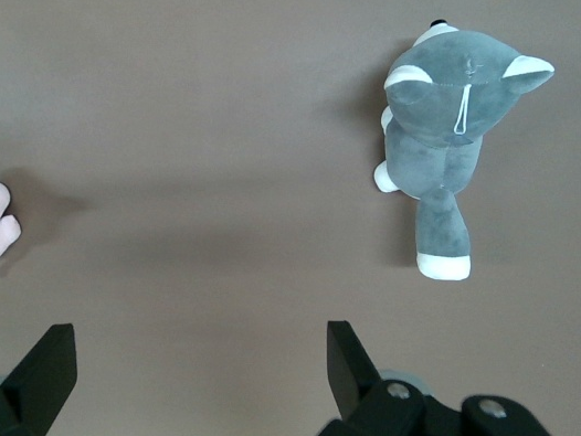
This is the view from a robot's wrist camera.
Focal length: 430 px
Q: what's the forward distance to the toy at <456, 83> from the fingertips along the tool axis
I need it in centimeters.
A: 23.3
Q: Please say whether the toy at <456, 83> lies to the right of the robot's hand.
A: yes
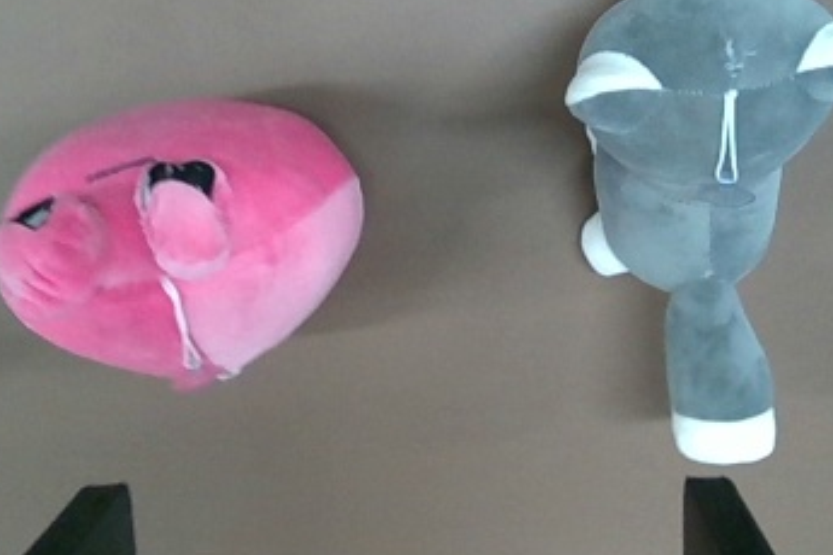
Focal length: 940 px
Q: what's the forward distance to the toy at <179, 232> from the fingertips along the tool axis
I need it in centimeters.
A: 22.4
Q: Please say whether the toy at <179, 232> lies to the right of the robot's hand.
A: no
